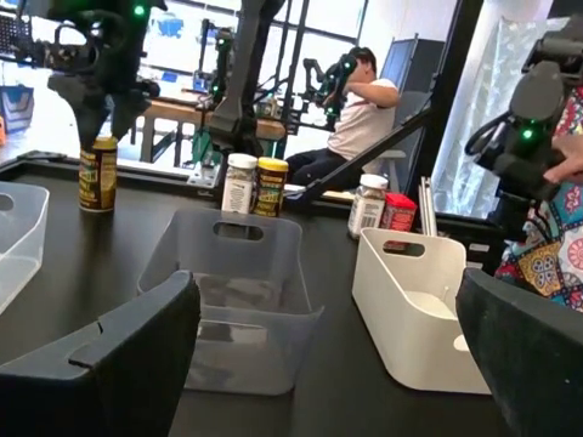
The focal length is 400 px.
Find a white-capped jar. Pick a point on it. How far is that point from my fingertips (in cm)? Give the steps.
Where the fingertips would meet: pixel (328, 292), depth ≈ 11.0 cm
White-capped jar: pixel (367, 208), depth ≈ 67.3 cm
Forward = object depth − fingertip depth = 67.3 − 11.0 = 56.3 cm
Right of the fingertips ≈ 11.9 cm
Down from the fingertips ≈ -4.5 cm
Distance = √(forward² + right² + down²) = √(56.3² + 11.9² + (-4.5)²) = 57.7 cm
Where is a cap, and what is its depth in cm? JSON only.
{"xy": [243, 162], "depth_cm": 60.8}
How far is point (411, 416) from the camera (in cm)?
34.7
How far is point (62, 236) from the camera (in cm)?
51.2
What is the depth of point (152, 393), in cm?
7.6
